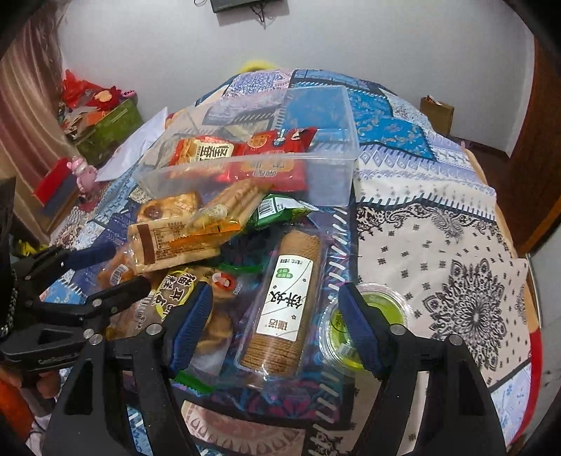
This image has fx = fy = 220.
**Question:** Can you tell me which is farther away, the spot at [312, 257] or the spot at [373, 121]? Use a full sentence.
**Answer:** Between the spot at [312, 257] and the spot at [373, 121], the object deeper in the scene is the spot at [373, 121].

**Question:** Work out how far the spot at [135, 206] is from the camera's viewpoint. Use a full sentence.
**Answer:** From the lens, the spot at [135, 206] is about 12.5 in away.

**Question:** Between the spot at [312, 219] and the spot at [135, 206], what's the distance? Use a full sentence.
**Answer:** The spot at [312, 219] and the spot at [135, 206] sit about 11.7 in from each other.

**Question:** The spot at [312, 219] or the spot at [327, 285]: which one is nearer the camera? Use a full sentence.
**Answer:** Of the spot at [312, 219] and the spot at [327, 285], the shallower in depth is the spot at [327, 285].

**Question:** Find out if the spot at [362, 138] is farther than 6.9 in from the camera
**Answer:** yes

